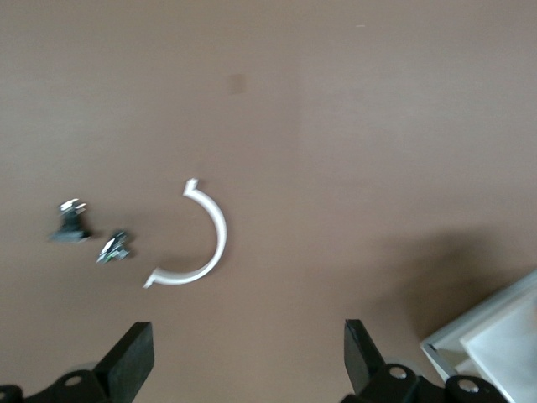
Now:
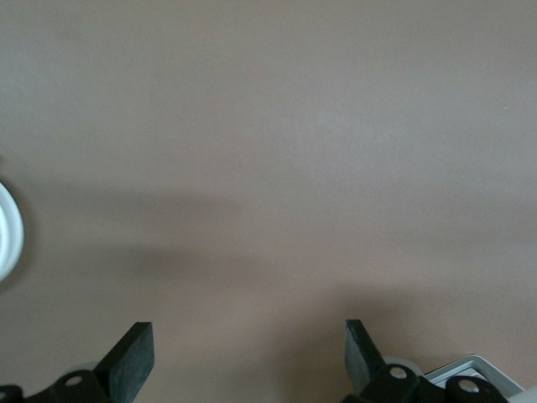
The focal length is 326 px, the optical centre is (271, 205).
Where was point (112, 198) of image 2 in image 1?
[278, 192]
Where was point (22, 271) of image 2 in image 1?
[226, 252]
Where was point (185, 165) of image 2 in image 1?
[324, 161]
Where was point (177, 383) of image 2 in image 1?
[335, 313]
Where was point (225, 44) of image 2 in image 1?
[340, 74]
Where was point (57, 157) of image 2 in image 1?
[240, 171]
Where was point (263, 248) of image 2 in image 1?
[383, 209]
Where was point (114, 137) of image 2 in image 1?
[275, 151]
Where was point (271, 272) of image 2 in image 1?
[390, 225]
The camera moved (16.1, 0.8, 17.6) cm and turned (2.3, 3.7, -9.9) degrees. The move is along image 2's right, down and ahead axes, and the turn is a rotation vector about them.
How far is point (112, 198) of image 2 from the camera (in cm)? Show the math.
In image 1: (278, 192)
Lens distortion: small
Without the rotation = (278, 192) rotated by (-2.3, -3.7, 9.9) degrees = (258, 205)
Disparity in x = 258 - 112 = 146 px
Pixels from centre = 258 - 271 = -13 px
Depth = (focal length × move right - pixels from centre × move ahead) / disparity = (326 × 16.1 - (-13) × 17.6) / 146 = (5248.6 - (-228.8)) / 146 = 5477.4 / 146 = 37.5 cm
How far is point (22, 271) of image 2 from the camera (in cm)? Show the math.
In image 1: (226, 252)
Lens distortion: small
Without the rotation = (226, 252) rotated by (-2.3, -3.7, 9.9) degrees = (195, 256)
Disparity in x = 195 - 22 = 173 px
Pixels from centre = 195 - 271 = -76 px
Depth = (focal length × move right - pixels from centre × move ahead) / disparity = (326 × 16.1 - (-76) × 17.6) / 173 = (5248.6 - (-1337.6)) / 173 = 6586.2 / 173 = 38.1 cm
